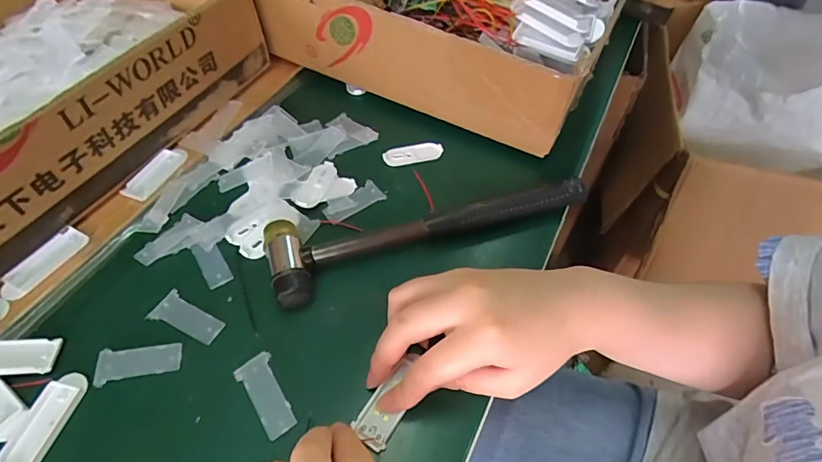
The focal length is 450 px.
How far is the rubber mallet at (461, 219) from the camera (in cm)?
32.5
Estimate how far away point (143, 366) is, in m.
0.266
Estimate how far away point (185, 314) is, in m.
0.284
